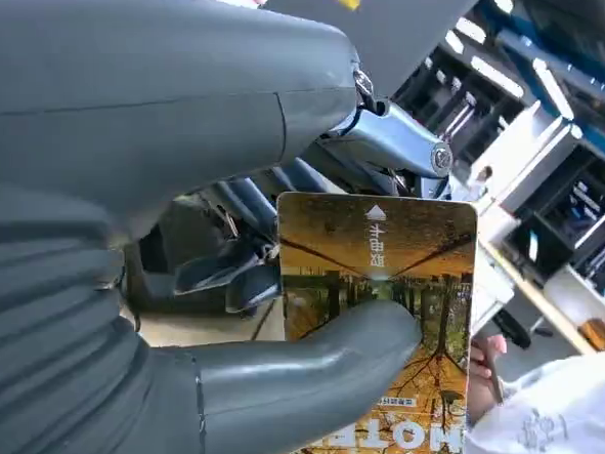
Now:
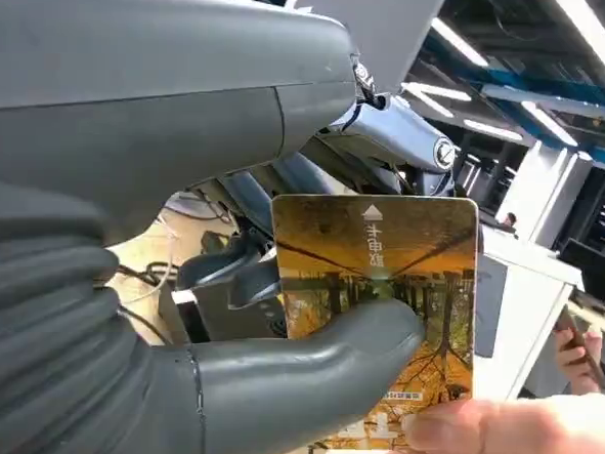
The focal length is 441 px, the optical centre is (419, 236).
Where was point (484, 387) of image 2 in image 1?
hidden
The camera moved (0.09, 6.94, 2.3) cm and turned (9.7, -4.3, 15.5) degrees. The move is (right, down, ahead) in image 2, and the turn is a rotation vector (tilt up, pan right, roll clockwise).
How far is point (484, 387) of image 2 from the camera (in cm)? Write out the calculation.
Match in image 1: hidden, so can't triangulate
Depth ~ 42.7 cm
